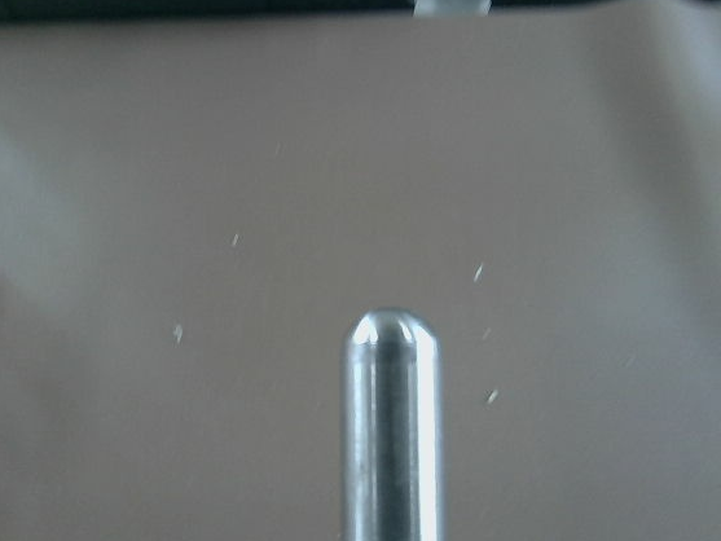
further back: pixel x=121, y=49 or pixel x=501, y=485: Pixel x=121, y=49.
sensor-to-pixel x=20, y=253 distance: 12.2 in.
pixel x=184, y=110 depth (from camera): 13.5 in.
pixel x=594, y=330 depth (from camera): 11.7 in.
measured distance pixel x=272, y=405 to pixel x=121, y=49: 9.1 in.
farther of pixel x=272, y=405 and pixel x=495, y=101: Pixel x=495, y=101.
